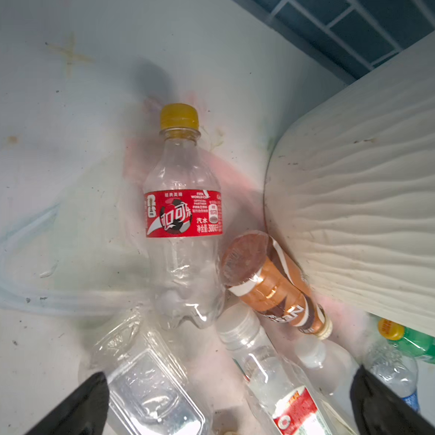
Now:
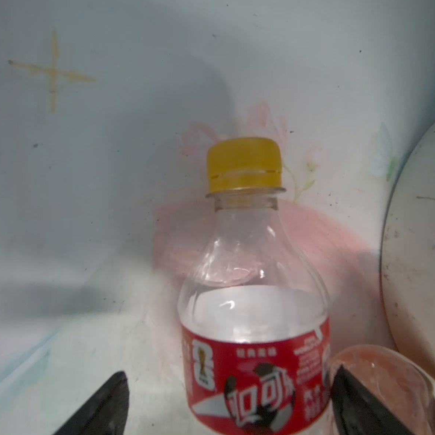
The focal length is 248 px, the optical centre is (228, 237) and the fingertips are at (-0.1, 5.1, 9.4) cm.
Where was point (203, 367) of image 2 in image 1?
[151, 207]
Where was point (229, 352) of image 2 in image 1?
[161, 195]
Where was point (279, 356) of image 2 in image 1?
[183, 196]
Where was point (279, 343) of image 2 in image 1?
[184, 191]
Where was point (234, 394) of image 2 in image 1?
[163, 215]
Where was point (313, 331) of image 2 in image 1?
[202, 190]
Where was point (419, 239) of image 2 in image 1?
[277, 178]
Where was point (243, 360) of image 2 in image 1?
[167, 198]
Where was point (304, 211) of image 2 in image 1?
[216, 158]
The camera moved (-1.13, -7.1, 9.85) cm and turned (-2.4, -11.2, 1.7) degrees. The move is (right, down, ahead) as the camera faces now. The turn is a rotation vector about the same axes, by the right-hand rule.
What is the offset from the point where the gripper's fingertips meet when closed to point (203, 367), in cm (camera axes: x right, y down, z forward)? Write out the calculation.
In image 1: (151, 207)
Lens distortion: small, but non-square pixels can throw off triangulation
Estimated depth ≈ 8.1 cm
Right of the camera ≈ -0.8 cm
Down from the camera ≈ 3.9 cm
From the fingertips = (right, down, depth) − fingertips = (-0.8, 3.9, 8.1) − (-0.1, 5.1, 9.4) = (-0.7, -1.2, -1.3) cm
Between the fingers? maybe
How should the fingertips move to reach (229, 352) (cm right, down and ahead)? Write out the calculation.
In image 1: (161, 195)
Lens distortion: small, but non-square pixels can throw off triangulation
Estimated depth ≈ 7.8 cm
Right of the camera ≈ 0.0 cm
Down from the camera ≈ 3.3 cm
From the fingertips = (right, down, depth) − fingertips = (0.0, 3.3, 7.8) − (-0.1, 5.1, 9.4) = (0.1, -1.8, -1.6) cm
Between the fingers? no
